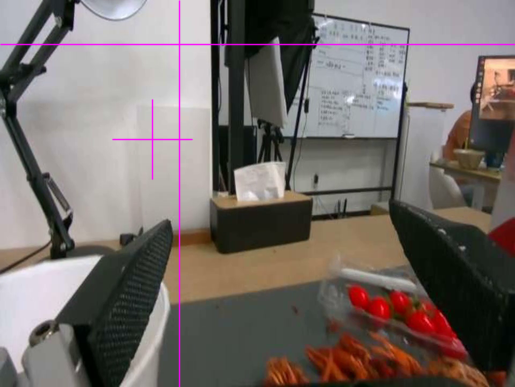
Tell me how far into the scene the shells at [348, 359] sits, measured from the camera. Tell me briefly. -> Approximately 11 inches.
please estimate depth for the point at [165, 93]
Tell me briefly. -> 22 inches, roughly.
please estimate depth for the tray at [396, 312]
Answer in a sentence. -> That's 15 inches.
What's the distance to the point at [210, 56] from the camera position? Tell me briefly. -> About 23 inches from the camera.
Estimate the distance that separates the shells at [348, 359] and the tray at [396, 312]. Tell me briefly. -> 5 inches or so.
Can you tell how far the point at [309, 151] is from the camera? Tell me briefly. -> Maybe 112 inches.
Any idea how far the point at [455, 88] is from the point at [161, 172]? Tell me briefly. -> Estimated: 146 inches.
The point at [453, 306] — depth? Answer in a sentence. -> The depth is 3 inches.
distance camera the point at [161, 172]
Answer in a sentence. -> It's 22 inches away.
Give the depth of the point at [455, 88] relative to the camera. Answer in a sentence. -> I'd say 121 inches.
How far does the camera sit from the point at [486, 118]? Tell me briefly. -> 52 inches from the camera.
